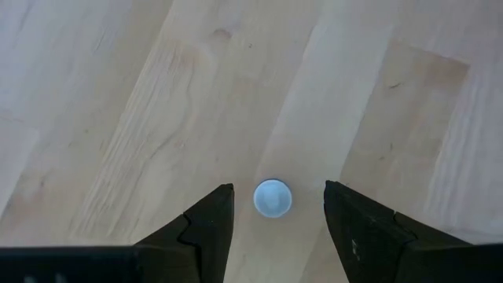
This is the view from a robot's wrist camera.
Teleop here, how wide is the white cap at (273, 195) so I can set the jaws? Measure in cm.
about 2.0 centimeters
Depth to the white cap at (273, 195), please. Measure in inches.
about 5.4 inches
